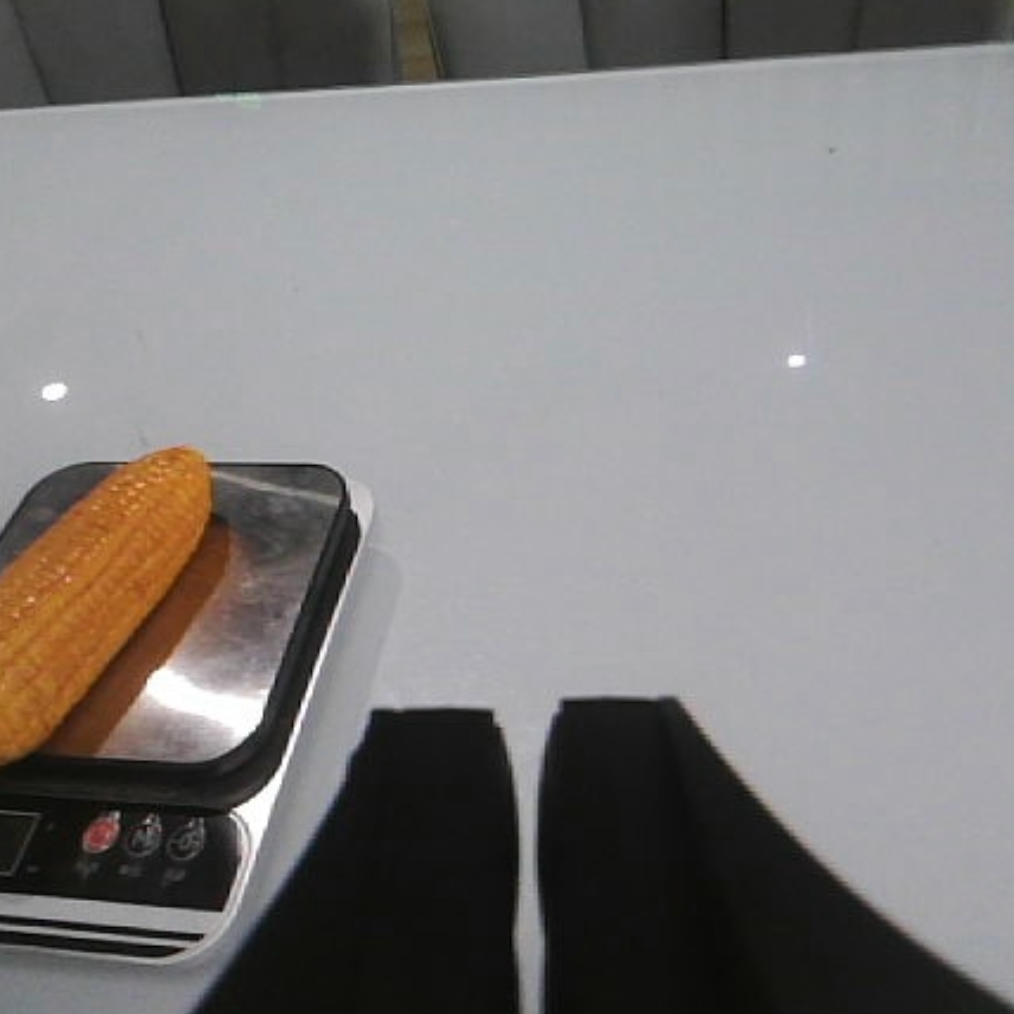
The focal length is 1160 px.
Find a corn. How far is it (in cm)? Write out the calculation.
Position in the image: (20, 655)
Edge pixels: (19, 557), (114, 652)
Apparent size = √((114 - 19)² + (652 - 557)²) = 134 px
Actual size ≈ 4.4 cm
Depth = focal length · actual size / apparent size = 1160 · 4.4 / 134 = 38.1 cm
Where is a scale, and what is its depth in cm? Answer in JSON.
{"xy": [110, 844], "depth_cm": 36.5}
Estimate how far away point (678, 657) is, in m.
0.422
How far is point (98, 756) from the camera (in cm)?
37.5
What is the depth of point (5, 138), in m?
0.860
